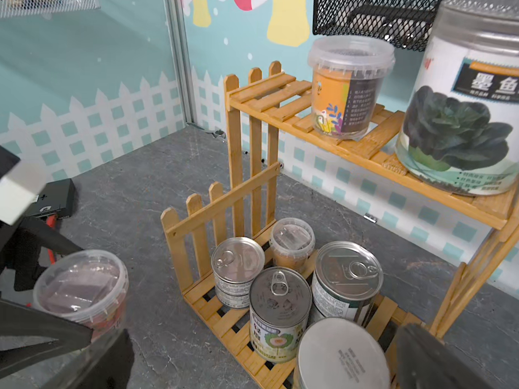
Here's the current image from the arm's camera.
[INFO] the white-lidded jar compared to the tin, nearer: the white-lidded jar
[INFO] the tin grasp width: 0.068 m
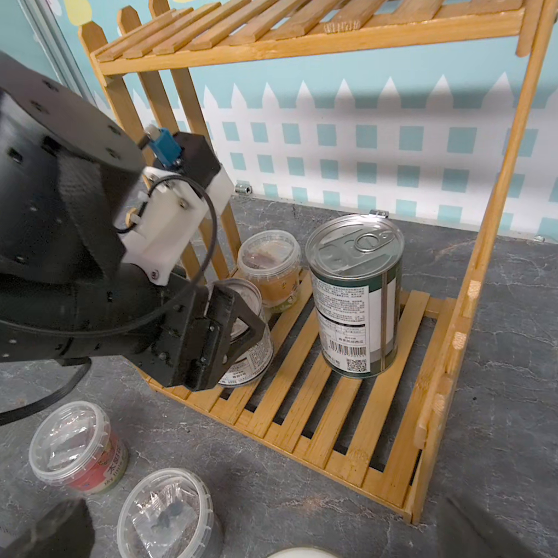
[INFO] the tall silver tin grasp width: 0.069 m
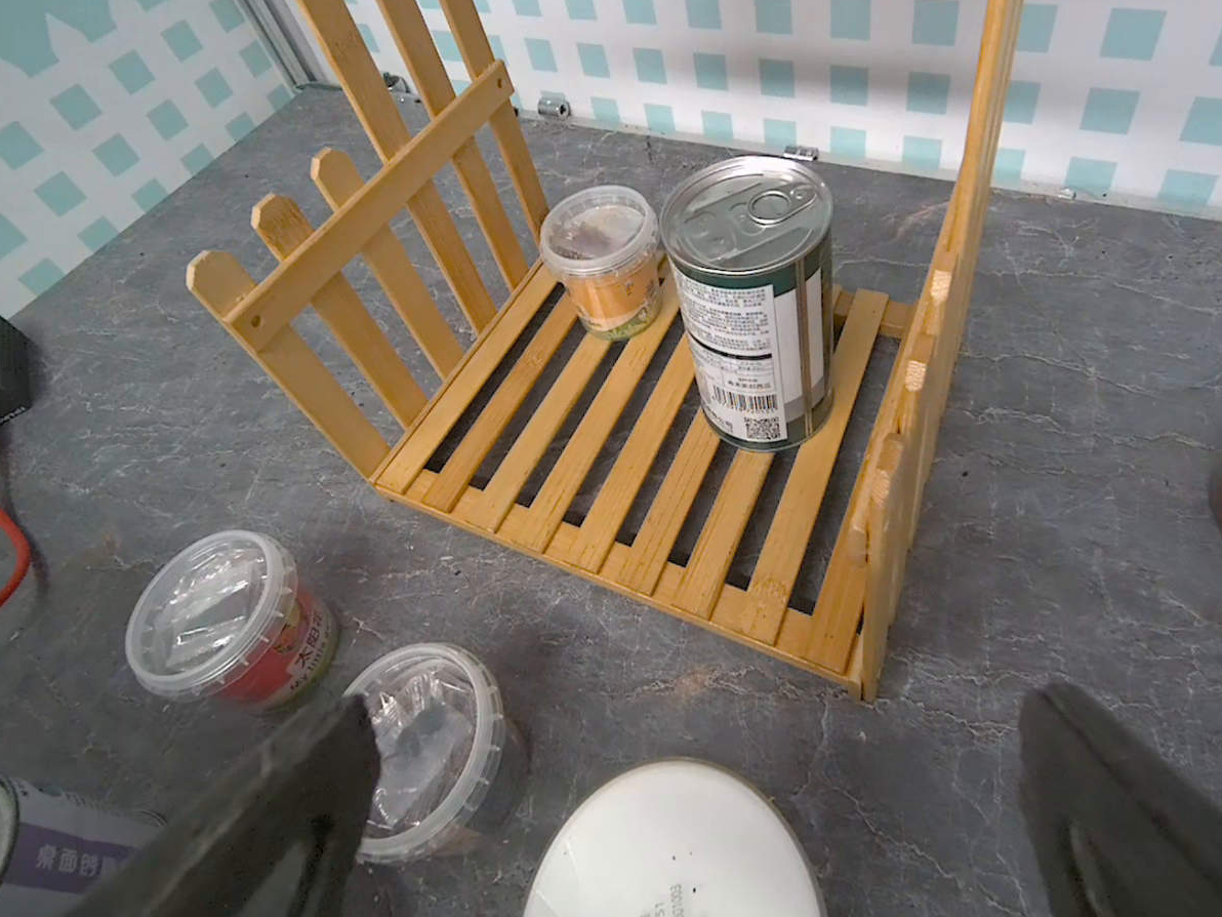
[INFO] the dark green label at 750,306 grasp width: 0.071 m
